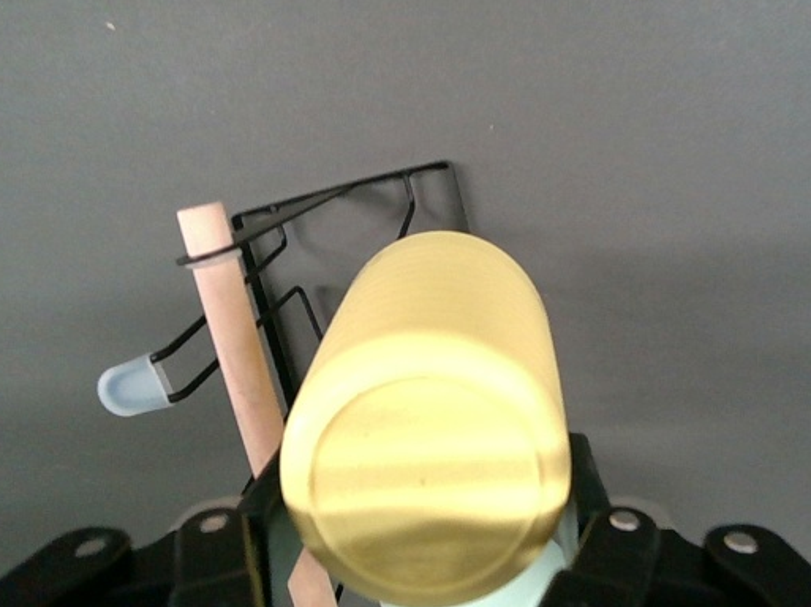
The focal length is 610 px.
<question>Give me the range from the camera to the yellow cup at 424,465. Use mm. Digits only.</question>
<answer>125</answer>
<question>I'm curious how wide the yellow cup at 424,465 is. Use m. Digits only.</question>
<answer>0.06</answer>
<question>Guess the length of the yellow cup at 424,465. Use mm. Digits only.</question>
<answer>94</answer>
